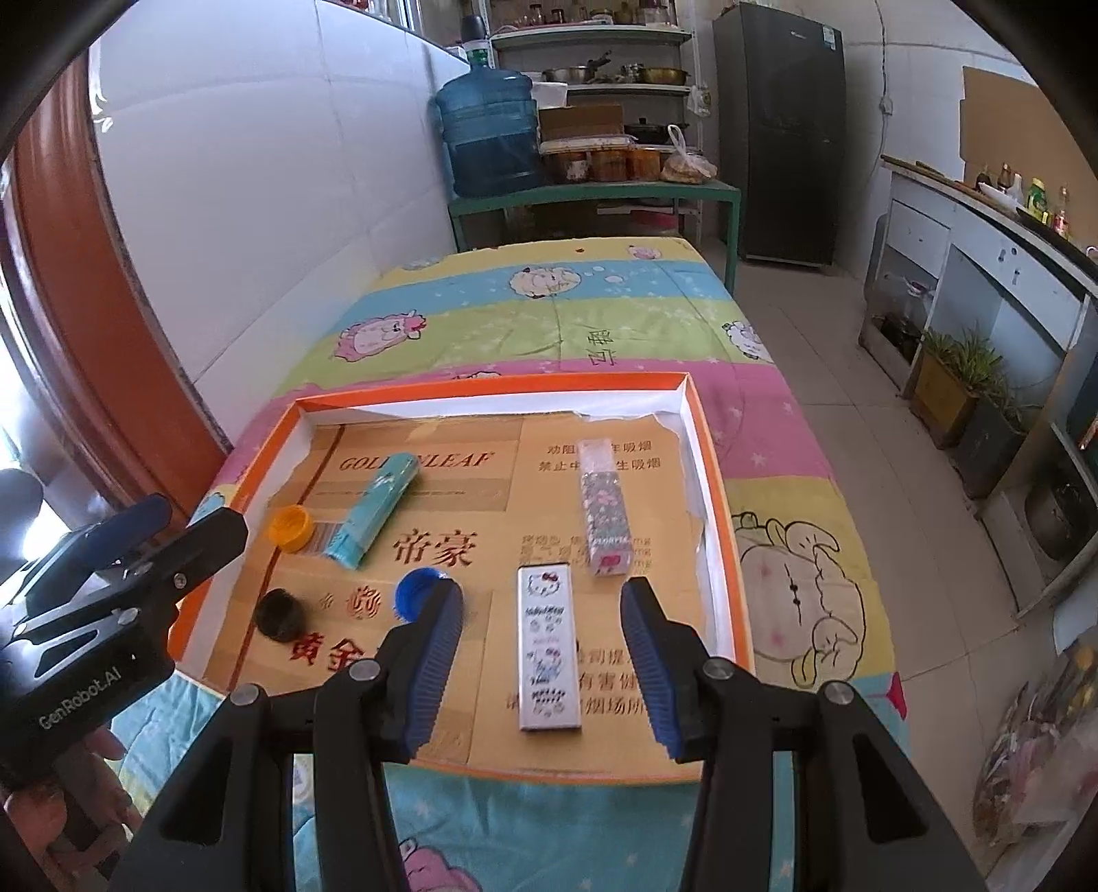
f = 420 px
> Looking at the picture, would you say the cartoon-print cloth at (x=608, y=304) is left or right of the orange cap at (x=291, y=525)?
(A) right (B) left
A
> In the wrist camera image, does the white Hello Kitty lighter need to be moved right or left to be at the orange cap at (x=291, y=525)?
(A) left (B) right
A
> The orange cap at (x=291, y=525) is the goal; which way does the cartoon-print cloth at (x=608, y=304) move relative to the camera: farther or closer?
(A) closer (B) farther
A
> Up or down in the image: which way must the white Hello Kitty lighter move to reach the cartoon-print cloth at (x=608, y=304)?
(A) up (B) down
A
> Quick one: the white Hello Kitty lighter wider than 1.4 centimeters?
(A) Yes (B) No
A
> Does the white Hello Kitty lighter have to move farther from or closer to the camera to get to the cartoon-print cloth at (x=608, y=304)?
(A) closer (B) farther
B
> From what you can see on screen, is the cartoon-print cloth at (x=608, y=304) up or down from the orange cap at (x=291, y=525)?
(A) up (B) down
A
